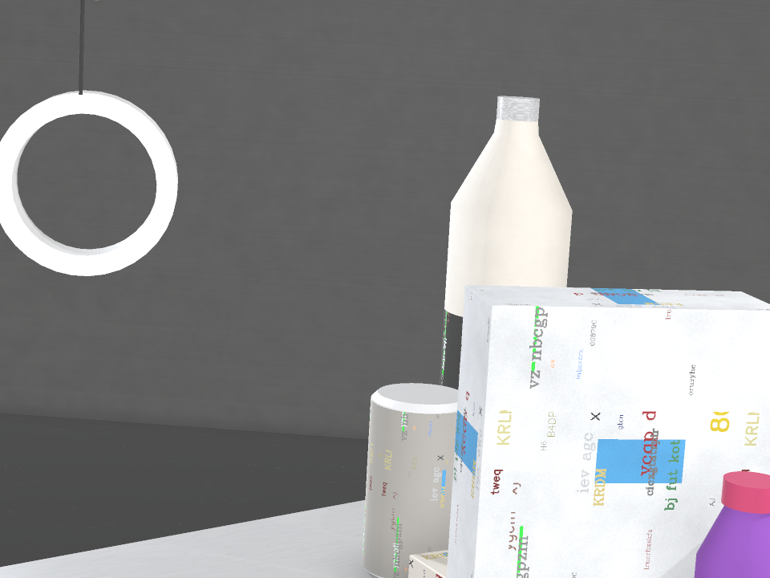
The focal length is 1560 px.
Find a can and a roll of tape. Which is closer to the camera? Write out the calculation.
Can: pixel (408, 475), depth ≈ 99.2 cm
Roll of tape: pixel (59, 252), depth ≈ 83.3 cm
Compare the depths: 83.3 < 99.2
Closer: roll of tape
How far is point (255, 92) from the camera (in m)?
3.962
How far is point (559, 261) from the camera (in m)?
1.107
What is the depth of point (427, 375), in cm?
405.1
